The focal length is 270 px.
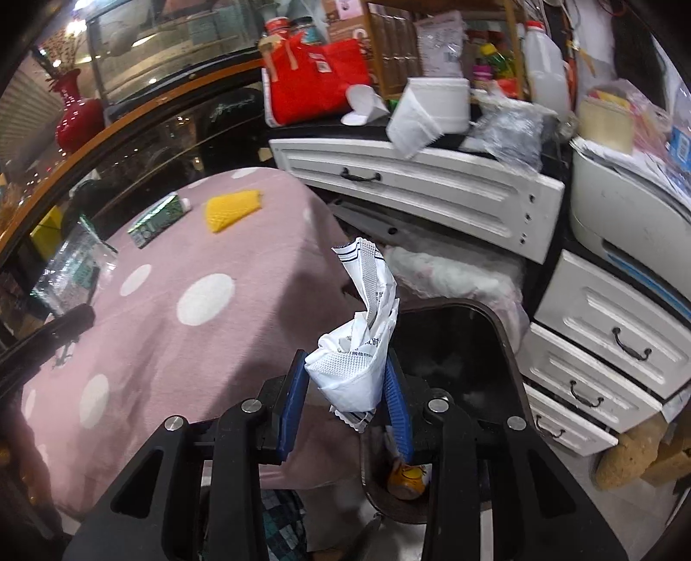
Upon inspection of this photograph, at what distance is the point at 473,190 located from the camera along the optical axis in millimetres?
369

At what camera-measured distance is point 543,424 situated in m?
0.50

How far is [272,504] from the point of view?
0.27 metres

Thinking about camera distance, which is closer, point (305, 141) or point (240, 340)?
point (240, 340)

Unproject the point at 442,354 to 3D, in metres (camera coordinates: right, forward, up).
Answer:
(0.178, 0.461, -0.120)

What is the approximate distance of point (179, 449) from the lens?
0.05 meters

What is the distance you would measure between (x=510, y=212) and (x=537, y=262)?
97mm

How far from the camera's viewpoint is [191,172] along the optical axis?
112.4cm

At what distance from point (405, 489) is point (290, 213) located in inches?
16.54

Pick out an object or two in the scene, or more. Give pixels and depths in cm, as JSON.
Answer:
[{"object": "crumpled white wrapper", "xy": [359, 350], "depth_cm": 10.9}, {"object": "dark bin", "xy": [454, 345], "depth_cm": 43.0}, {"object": "counter", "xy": [173, 337], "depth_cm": 20.2}]

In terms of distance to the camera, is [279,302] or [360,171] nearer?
[279,302]

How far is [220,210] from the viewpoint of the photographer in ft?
1.09

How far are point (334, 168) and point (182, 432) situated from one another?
2.029ft

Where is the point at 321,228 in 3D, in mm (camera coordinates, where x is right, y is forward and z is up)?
(-32, 325, 78)

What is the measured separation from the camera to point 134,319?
9.28 inches

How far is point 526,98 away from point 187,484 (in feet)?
2.03

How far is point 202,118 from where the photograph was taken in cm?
101.4

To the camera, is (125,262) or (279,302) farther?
(125,262)
